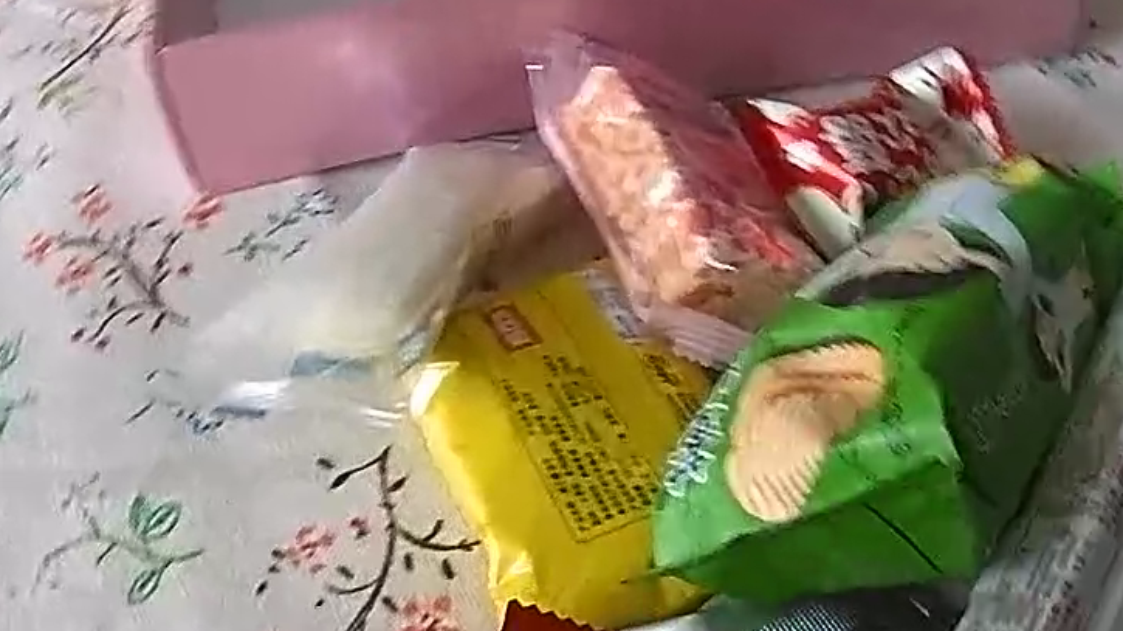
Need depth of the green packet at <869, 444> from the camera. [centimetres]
15.3 cm
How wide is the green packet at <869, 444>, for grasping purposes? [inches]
1.9 in
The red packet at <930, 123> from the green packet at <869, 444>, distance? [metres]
0.131 m
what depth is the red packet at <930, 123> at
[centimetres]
25.3 cm
